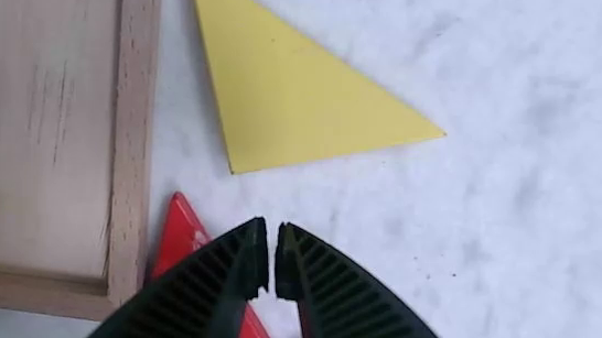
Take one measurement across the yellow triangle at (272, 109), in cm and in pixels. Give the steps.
True span ≈ 4.9 cm
Opposite edges: (230, 171), (318, 44)
Span in pixels = √((318 − 230)² + (171 − 44)²) = 155 px
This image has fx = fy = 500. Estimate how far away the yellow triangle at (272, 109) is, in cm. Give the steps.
Depth = focal length × true span ÷ span in pixels = 500 × 4.9 ÷ 155 = 15.8 cm
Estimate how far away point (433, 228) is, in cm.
17.0
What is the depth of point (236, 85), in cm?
15.6
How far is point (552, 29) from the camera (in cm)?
16.0
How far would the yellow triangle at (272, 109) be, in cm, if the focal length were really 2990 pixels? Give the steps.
Depth = focal length × true span ÷ span in pixels = 2990 × 4.9 ÷ 155 = 94.5 cm
